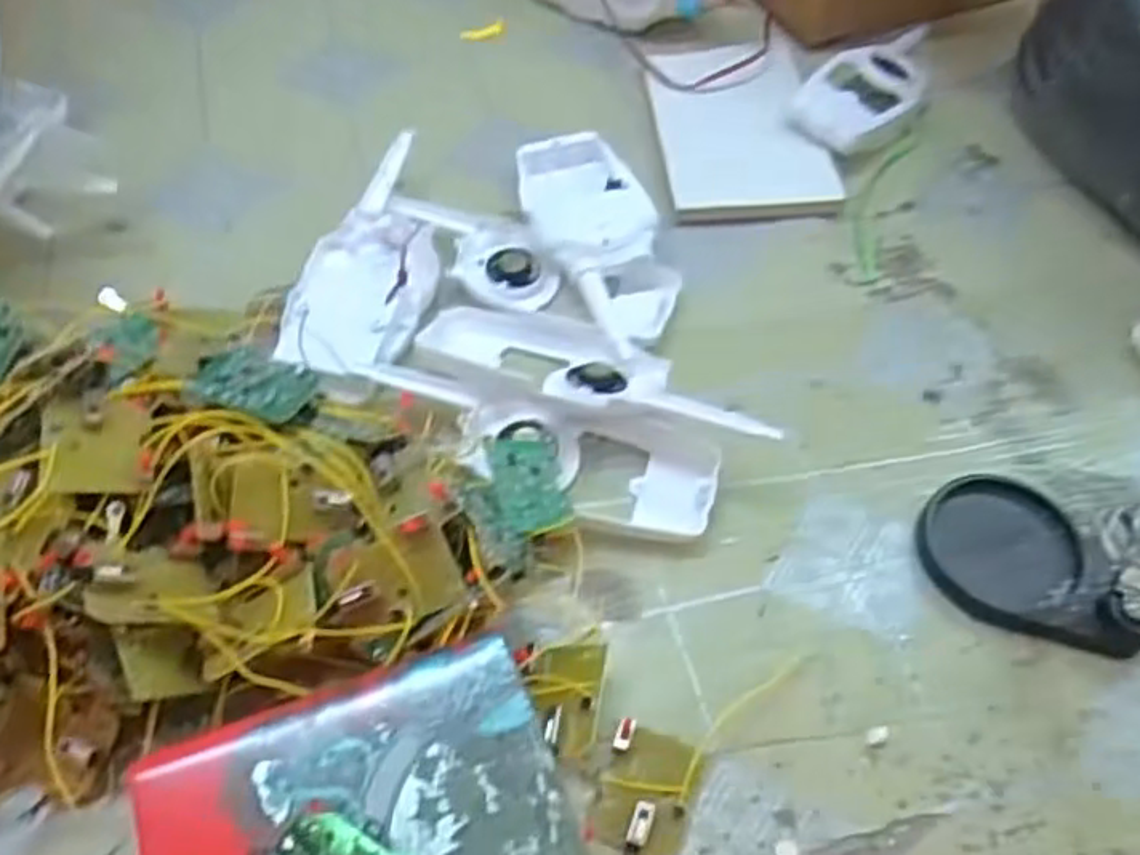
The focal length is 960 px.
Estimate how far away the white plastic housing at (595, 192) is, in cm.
51.0
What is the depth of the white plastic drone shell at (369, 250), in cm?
47.7
